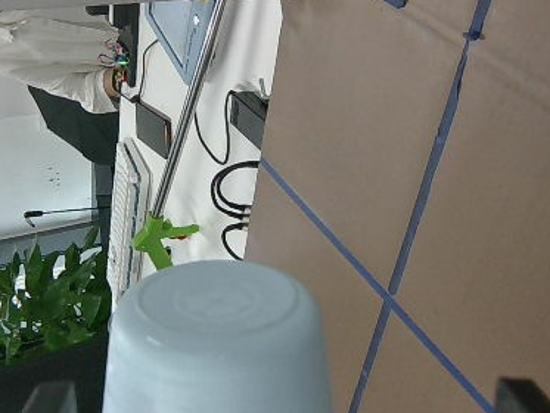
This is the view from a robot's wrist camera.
Between pixel column 280, row 307 and pixel column 485, row 244, the one more in the foreground is pixel column 280, row 307.
Of pixel column 335, row 77 and pixel column 457, row 47, the more remote from the camera is pixel column 335, row 77.
The 3D distance between pixel column 485, row 244 and pixel column 457, row 47 comes to 14.3 cm.
Along the camera's viewing axis, pixel column 255, row 360 is 16.7 cm out.
Along the camera's viewing axis, pixel column 176, row 160 is 101.0 cm out.
Pixel column 176, row 160 and pixel column 280, row 307 sit about 84.7 cm from each other.
Pixel column 441, row 118 lies at roughly 52.2 cm from the camera.
